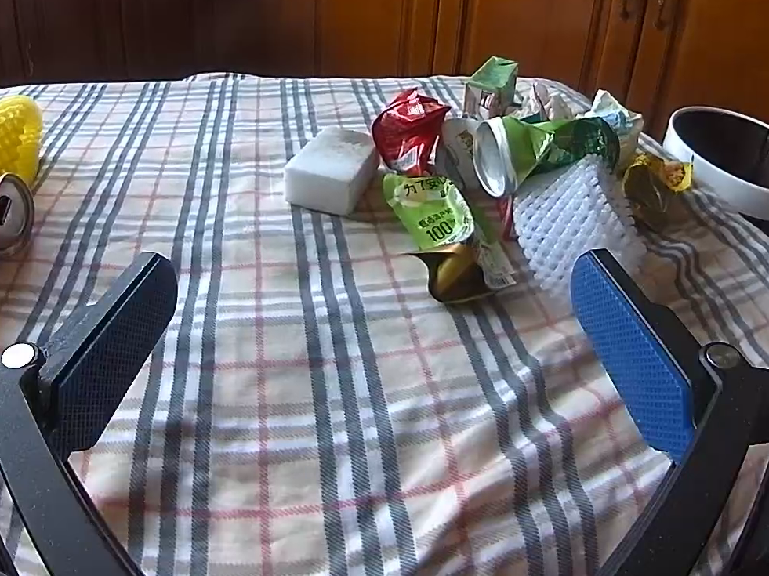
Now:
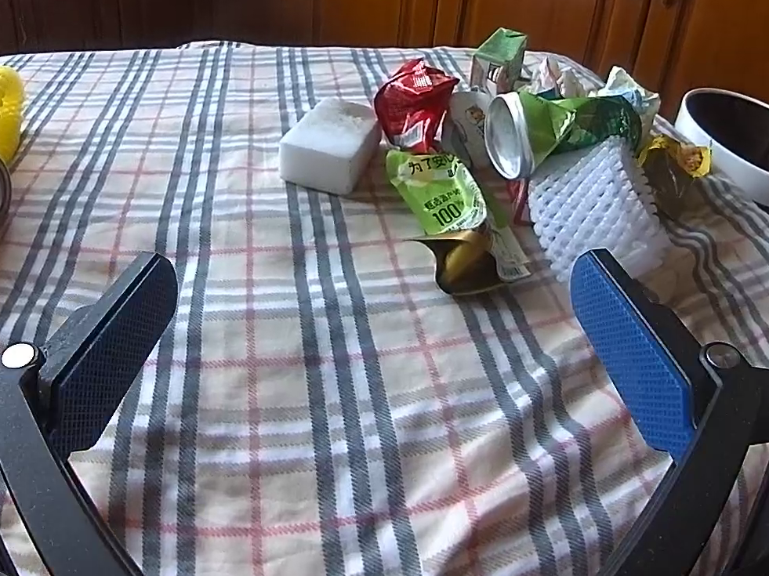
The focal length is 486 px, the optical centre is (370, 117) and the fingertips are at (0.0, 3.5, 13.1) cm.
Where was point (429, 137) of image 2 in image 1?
[424, 161]
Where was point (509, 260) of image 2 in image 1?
[497, 271]
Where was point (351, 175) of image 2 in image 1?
[351, 197]
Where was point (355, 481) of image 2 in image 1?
[354, 468]
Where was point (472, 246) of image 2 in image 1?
[461, 258]
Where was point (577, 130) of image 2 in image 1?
[556, 150]
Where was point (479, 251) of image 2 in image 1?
[467, 263]
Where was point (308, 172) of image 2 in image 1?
[311, 194]
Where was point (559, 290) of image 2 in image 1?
[543, 298]
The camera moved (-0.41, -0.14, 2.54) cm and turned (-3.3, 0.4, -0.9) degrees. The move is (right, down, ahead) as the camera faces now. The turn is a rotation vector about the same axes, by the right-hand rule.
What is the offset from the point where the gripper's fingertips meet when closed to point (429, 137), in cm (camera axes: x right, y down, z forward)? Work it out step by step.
Same point in image 1: (424, 161)
Lens distortion: small
With the camera's turn undone = (424, 161) rotated by (3.3, -0.4, 0.9) degrees = (420, 134)
Shift in x = 420 - 429 = -9 px, too small to triangulate
Estimated depth ≈ 30.8 cm
Right of the camera = (x - centre x) * depth / focal length = (429 - 370) * 30.8 / 486 = 3.7 cm
Down from the camera = (y - centre y) * depth / focal length = (137 - 117) * 30.8 / 486 = 1.3 cm
Offset = (right, down, depth) - fingertips = (3.7, 1.3, 30.8) - (0.0, 3.5, 13.1) = (3.7, -2.2, 17.7) cm
Between the fingers? no
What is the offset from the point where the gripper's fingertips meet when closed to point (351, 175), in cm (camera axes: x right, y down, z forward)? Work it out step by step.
Same point in image 1: (351, 197)
Lens distortion: small
With the camera's turn undone = (351, 197) rotated by (3.3, -0.4, 0.9) degrees = (347, 168)
Shift in y = 168 - 175 = -7 px, too small to triangulate
Estimated depth ≈ 28.9 cm
Right of the camera = (x - centre x) * depth / focal length = (351 - 370) * 28.9 / 486 = -1.1 cm
Down from the camera = (y - centre y) * depth / focal length = (175 - 117) * 28.9 / 486 = 3.4 cm
Offset = (right, down, depth) - fingertips = (-1.1, 3.4, 28.9) - (0.0, 3.5, 13.1) = (-1.1, -0.1, 15.8) cm
Between the fingers? no
